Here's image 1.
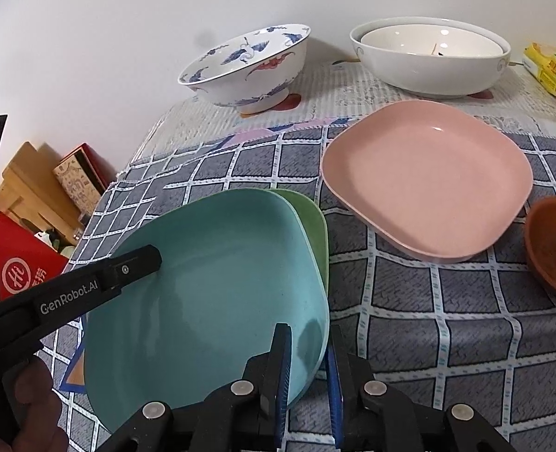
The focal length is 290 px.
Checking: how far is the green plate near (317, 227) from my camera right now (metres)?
0.172 metres
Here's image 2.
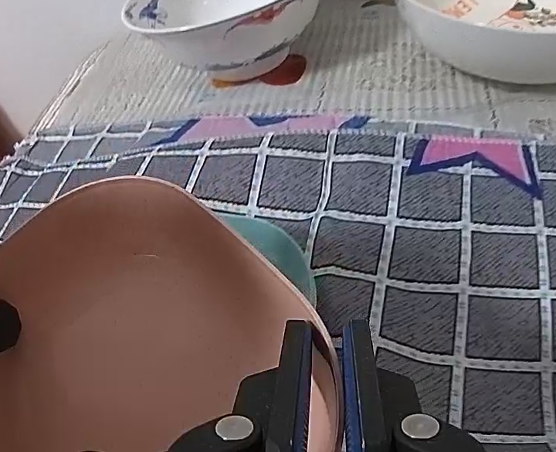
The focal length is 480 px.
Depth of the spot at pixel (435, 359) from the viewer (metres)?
0.205 metres
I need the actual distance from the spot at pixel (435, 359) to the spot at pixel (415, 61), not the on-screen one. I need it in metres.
0.249 metres
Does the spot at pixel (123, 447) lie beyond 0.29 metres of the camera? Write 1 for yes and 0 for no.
0
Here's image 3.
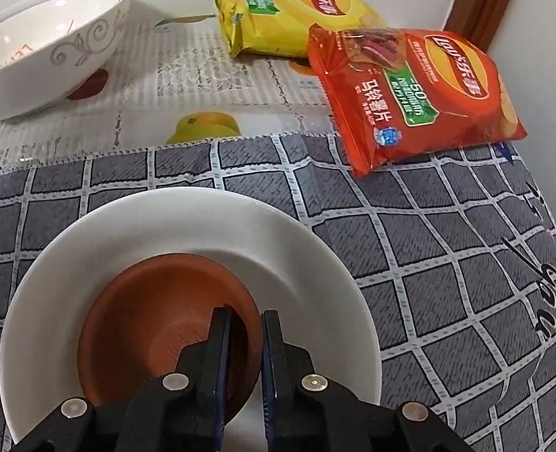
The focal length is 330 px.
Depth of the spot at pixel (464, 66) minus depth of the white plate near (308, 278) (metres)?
0.091 metres
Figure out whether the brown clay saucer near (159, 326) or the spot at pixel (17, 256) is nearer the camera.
the brown clay saucer near (159, 326)
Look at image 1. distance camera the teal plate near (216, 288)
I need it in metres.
0.174 metres
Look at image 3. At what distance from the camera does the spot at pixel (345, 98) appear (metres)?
0.195 metres
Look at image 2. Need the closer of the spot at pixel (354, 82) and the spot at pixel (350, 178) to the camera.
the spot at pixel (350, 178)
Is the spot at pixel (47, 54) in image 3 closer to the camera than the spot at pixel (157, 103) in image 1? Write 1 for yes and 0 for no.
1
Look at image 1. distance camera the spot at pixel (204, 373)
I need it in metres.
0.145 metres
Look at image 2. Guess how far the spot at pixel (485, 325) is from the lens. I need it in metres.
0.210 metres
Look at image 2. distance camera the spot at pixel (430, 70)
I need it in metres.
0.345 metres
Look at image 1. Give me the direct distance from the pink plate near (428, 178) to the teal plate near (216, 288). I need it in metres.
0.172 metres
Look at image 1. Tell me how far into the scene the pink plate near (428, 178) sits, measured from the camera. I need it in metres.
0.197 metres
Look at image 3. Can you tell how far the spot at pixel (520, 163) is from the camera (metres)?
0.252 metres
